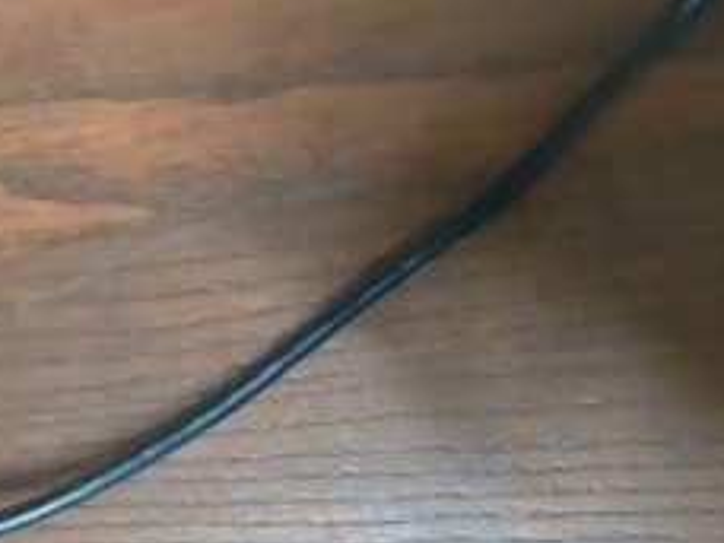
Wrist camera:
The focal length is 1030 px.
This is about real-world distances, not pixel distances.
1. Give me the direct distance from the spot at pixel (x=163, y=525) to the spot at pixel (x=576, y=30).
11.4 cm
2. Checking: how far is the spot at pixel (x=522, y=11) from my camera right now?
18.1 cm
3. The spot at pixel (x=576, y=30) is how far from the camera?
17.9 cm
